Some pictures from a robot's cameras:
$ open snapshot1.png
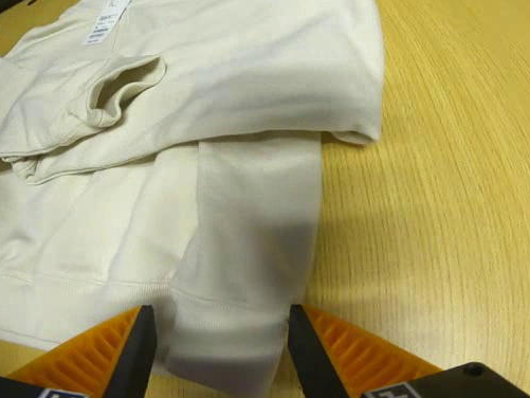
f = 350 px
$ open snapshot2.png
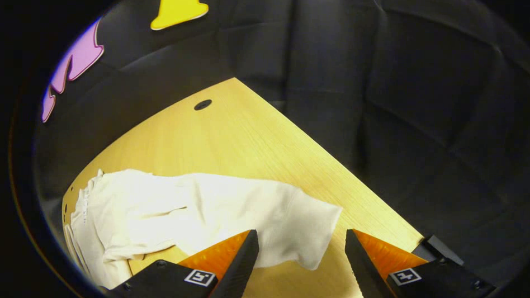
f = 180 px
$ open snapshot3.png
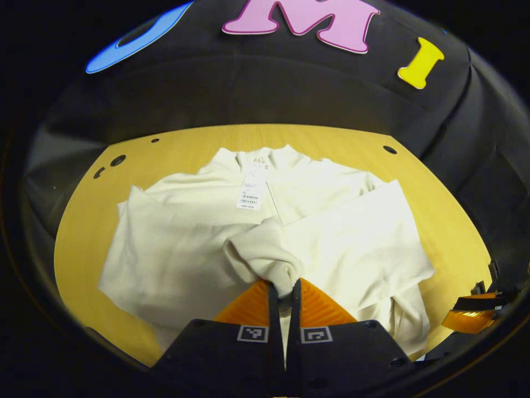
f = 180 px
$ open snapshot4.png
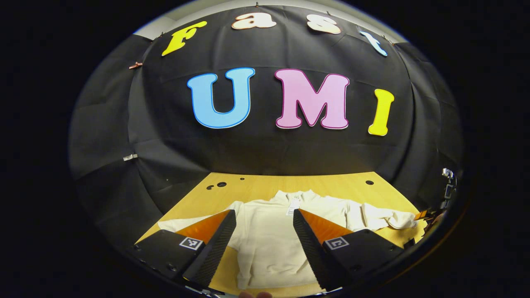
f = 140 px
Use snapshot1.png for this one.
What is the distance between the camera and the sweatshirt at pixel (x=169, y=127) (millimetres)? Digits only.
201
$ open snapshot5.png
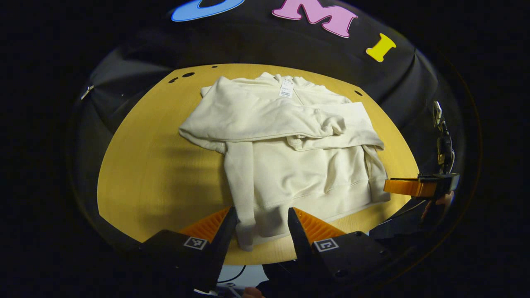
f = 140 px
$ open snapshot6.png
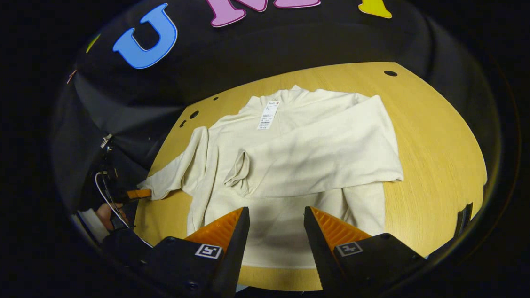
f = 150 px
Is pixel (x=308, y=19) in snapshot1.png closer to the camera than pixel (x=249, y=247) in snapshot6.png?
No.
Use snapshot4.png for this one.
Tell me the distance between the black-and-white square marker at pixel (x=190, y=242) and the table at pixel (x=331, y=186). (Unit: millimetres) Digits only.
660
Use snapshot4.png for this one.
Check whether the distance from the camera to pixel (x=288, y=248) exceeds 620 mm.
No.
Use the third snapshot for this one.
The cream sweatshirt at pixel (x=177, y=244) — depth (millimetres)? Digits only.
208
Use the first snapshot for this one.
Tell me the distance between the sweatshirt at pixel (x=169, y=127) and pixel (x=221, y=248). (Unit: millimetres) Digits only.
94
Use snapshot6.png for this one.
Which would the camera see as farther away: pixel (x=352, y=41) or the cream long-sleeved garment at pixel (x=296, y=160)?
pixel (x=352, y=41)
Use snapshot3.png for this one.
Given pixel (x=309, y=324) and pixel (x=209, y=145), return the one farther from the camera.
pixel (x=209, y=145)
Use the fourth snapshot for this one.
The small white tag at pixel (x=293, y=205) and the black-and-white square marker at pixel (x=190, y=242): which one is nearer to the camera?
black-and-white square marker
